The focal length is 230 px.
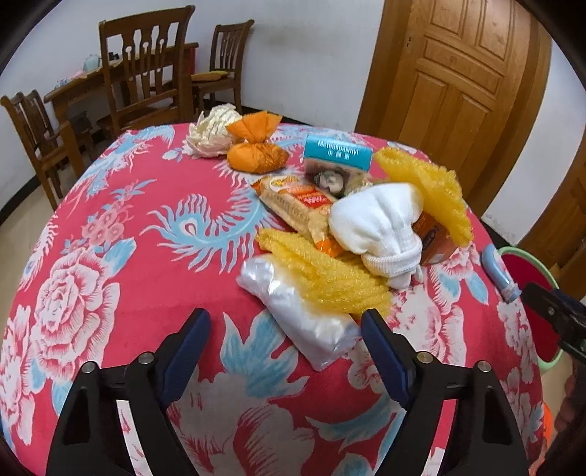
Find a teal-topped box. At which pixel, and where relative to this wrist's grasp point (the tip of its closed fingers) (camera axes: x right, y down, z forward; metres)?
[337,157], offset (0.035, -0.101, 0.018)

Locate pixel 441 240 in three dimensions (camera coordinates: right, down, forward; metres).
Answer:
(0.119, -0.008, 0.146)

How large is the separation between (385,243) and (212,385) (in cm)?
12.4

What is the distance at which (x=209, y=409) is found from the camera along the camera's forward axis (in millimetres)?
94

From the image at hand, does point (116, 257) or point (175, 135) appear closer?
point (116, 257)

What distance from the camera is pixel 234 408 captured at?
96 mm

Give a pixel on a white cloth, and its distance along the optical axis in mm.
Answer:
[377, 227], 117 mm

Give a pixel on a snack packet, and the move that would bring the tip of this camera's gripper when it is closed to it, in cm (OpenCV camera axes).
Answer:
[293,204], offset (0.4, -6.9, 3.4)

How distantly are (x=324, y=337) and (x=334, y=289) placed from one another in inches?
0.97

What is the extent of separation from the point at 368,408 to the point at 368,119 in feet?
4.745

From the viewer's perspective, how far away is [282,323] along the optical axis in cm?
11.4

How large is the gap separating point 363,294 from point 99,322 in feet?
0.566

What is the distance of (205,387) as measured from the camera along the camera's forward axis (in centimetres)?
10.1

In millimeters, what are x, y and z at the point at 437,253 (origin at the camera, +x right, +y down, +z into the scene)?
(124, 3, 158)

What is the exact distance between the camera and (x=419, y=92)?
0.981 metres

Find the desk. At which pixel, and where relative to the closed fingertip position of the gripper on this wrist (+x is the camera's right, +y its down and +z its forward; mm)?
(109, 227), offset (-164, -56, 30)

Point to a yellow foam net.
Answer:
[329, 278]

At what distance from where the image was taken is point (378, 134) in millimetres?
1351

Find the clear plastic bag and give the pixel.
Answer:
(300,322)

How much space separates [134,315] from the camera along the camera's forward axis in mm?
119

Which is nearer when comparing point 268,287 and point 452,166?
point 268,287

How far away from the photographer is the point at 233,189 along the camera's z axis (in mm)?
206

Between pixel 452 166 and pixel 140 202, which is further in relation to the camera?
pixel 452 166
